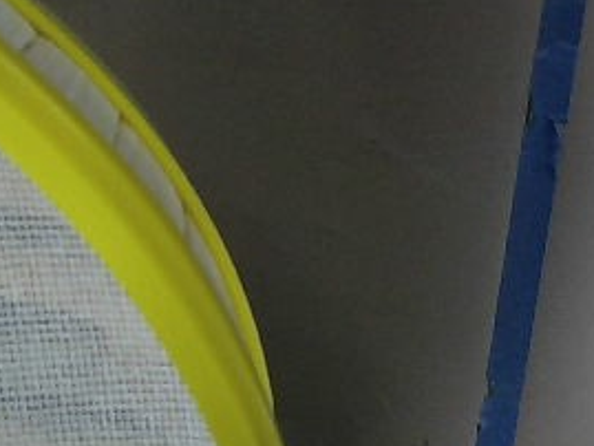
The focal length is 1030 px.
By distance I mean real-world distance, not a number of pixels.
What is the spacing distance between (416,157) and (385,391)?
6.0 cm

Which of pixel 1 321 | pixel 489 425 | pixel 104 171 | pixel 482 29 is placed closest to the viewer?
pixel 104 171

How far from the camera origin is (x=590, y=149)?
255 mm

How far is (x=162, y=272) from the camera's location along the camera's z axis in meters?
0.12

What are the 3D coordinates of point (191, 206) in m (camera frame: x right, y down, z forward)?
(-0.015, -0.002, 0.146)

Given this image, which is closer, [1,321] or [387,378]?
[1,321]

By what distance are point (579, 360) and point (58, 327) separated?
0.518 ft

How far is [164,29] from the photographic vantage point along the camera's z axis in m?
0.24

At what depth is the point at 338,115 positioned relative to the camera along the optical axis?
247 millimetres

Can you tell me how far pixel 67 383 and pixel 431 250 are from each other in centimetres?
12.3

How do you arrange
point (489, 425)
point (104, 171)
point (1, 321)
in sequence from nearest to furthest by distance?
point (104, 171) < point (1, 321) < point (489, 425)

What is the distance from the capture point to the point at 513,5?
0.804 ft

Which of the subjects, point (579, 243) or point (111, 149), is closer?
point (111, 149)

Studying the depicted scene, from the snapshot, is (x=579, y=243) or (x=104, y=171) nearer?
(x=104, y=171)

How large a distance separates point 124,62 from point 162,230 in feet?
0.41

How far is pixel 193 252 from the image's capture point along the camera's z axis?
0.13m

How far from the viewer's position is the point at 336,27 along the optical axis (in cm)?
24.2

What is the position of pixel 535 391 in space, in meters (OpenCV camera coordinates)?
(0.060, 0.043, 0.268)

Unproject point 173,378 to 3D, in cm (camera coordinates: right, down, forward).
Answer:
(-1.9, 2.4, 15.4)

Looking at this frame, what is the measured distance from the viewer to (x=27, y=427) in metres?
0.16

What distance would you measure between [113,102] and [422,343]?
0.479ft

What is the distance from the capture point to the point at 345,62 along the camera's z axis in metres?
0.24

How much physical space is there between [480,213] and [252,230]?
56 mm
